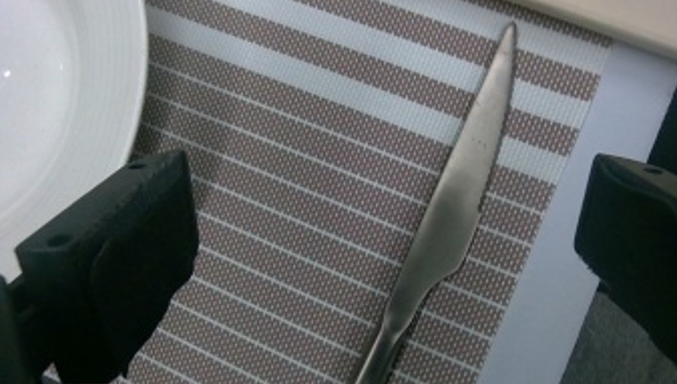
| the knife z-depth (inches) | 6.5 |
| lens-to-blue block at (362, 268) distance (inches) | Not in this picture. |
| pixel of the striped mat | (312, 250) |
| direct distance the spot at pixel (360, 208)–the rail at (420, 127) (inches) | Rail not visible. |
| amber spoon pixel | Amber spoon not visible. |
